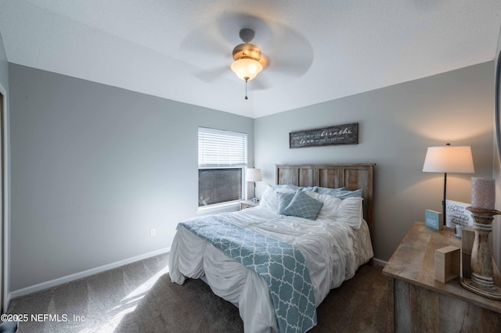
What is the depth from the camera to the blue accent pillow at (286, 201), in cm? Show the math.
Edges: (284, 191), (284, 214)
Real size across the line of sight ≈ 35.2 cm
Size in pixels = 214 − 191 = 23 px
Focal length ≈ 190 px
Distance from the camera = focal length × real size / size in pixels = 190 × 35.2 / 23 = 290.8 cm
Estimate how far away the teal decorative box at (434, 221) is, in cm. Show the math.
Edges: (433, 210), (433, 229)
Real size across the line of sight ≈ 19.1 cm
Size in pixels = 229 − 210 = 19 px
Distance from the camera = focal length × real size / size in pixels = 190 × 19.1 / 19 = 191.0 cm
